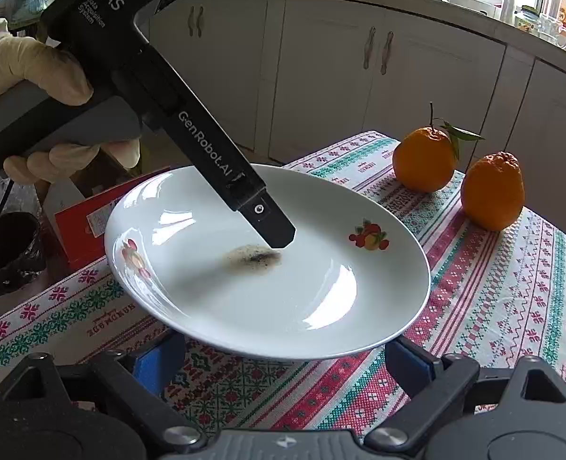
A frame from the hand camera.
- camera depth of the surface at (447, 346) (centimeters): 24
- Distance (the surface at (447, 346), the surface at (60, 157)) (centimeters): 29
- excess range of the surface at (476, 110) relative to the surface at (314, 381) (centimeters): 66
- the surface at (60, 157) depth from viewpoint (centimeters): 17
